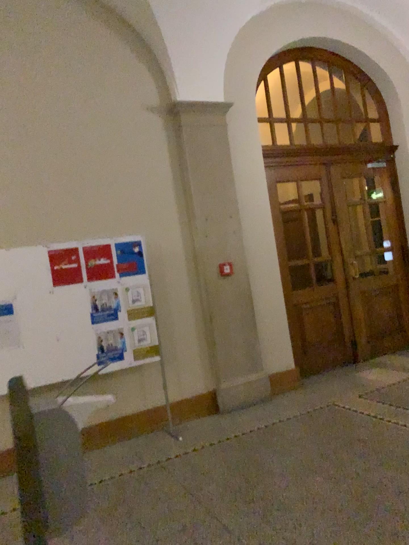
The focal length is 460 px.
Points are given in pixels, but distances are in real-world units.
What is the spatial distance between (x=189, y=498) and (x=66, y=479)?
244 cm

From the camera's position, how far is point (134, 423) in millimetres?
4434

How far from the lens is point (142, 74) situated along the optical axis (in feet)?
15.9

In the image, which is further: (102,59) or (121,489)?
(102,59)

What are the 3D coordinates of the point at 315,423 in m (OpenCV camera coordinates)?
(0.98, 1.38, 4.02)

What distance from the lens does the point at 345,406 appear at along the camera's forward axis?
4324mm

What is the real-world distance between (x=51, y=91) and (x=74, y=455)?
13.8ft

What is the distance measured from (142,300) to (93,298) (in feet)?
1.49

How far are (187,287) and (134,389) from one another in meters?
1.17

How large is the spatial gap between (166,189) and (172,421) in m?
2.39

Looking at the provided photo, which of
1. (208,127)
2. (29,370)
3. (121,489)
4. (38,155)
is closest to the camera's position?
(121,489)

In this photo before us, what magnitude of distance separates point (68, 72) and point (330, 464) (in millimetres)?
4155

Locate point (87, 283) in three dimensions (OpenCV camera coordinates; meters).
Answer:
(-1.05, 0.15, 4.14)

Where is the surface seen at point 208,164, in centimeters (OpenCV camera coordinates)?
(6, -111, 494)

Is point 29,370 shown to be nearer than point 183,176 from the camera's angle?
Yes

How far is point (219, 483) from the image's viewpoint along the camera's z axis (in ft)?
10.4

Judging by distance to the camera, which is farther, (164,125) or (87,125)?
(164,125)

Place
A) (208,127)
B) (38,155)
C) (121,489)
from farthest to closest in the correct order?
(208,127)
(38,155)
(121,489)

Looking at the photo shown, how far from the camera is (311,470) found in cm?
316

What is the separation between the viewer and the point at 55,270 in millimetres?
4023

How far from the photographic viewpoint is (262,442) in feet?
12.4

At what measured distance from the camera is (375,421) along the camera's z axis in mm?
3854

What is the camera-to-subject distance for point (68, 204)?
4.38 meters
